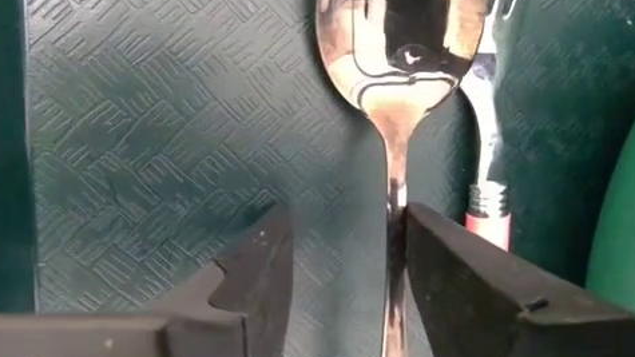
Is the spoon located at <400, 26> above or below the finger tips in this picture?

Above.

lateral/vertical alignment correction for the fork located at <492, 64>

1.7 in to the right, 1.4 in up.

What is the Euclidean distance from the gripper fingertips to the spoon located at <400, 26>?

Roughly 2.0 in.

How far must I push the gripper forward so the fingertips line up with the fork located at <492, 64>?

Roughly 1.1 in.

